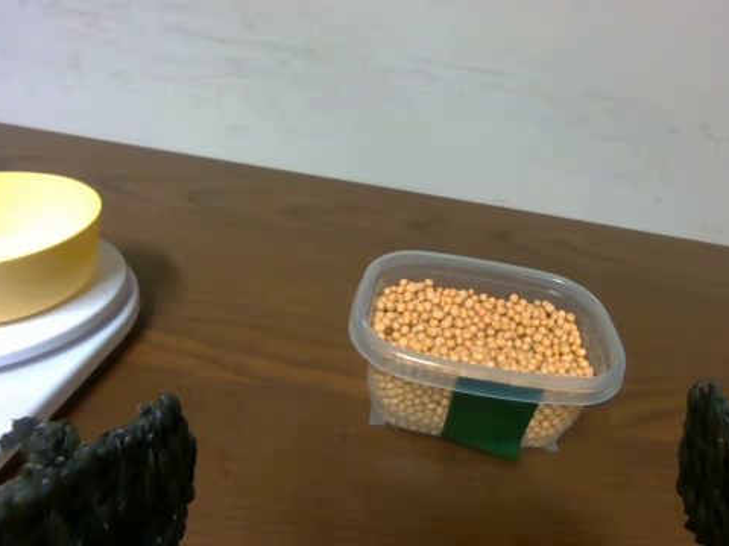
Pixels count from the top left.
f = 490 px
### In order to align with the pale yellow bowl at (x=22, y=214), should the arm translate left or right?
The pale yellow bowl at (x=22, y=214)? left.

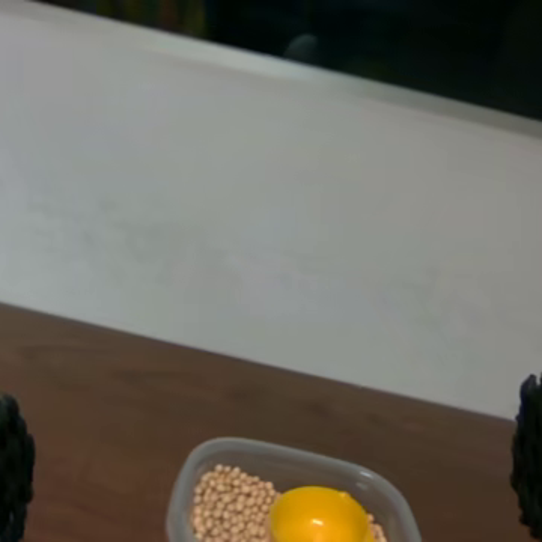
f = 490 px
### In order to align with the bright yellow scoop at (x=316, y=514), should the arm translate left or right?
The bright yellow scoop at (x=316, y=514)? right.

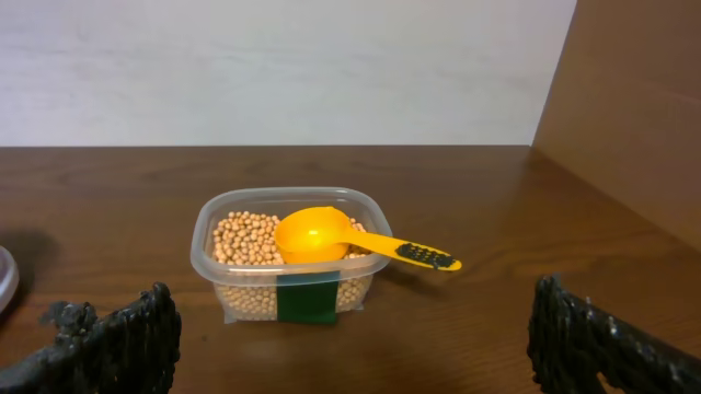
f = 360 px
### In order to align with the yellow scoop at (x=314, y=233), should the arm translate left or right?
The yellow scoop at (x=314, y=233)? left.

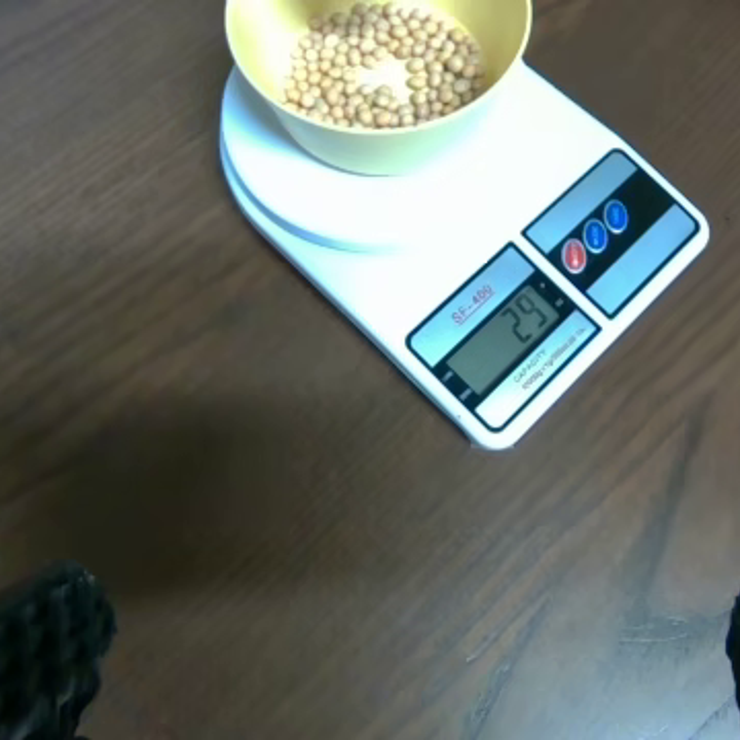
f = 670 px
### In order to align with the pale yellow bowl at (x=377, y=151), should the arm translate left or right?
The pale yellow bowl at (x=377, y=151)? left.

